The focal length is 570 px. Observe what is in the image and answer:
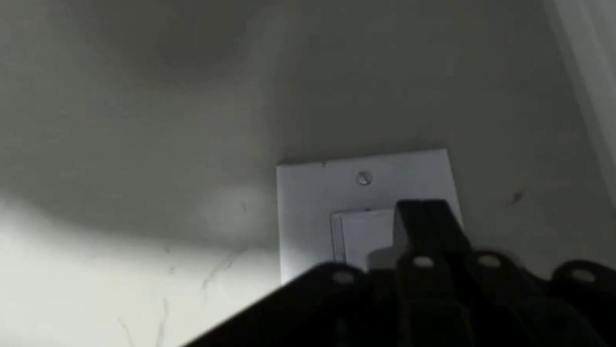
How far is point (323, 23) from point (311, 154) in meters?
0.069

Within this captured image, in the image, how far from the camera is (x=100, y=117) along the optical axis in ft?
0.884

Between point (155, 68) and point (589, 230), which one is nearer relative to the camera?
point (589, 230)

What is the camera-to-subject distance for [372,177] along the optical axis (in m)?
0.248

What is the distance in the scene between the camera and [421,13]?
27.9cm

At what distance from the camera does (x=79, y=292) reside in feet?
0.792

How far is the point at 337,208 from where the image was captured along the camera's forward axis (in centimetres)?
24.4

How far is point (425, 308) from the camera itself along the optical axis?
0.102 m

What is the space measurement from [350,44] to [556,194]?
0.116 m

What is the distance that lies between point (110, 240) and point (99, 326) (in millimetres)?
36

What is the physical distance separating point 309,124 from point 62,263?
0.403 ft

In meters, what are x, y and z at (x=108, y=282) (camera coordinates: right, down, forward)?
(-0.084, 0.046, 0.242)

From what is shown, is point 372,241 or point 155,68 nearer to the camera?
point 372,241

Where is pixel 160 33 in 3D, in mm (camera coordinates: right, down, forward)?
(-72, -68, 284)

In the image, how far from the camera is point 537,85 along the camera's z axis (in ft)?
0.855

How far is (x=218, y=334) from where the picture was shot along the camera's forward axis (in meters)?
0.103

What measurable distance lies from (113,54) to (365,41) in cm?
12.2

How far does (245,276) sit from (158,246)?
4.1 centimetres

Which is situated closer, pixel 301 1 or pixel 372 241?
pixel 372 241

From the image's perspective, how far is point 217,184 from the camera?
25.4cm

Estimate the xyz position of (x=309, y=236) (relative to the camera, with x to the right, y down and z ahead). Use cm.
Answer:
(0.1, 2.7, 24.0)
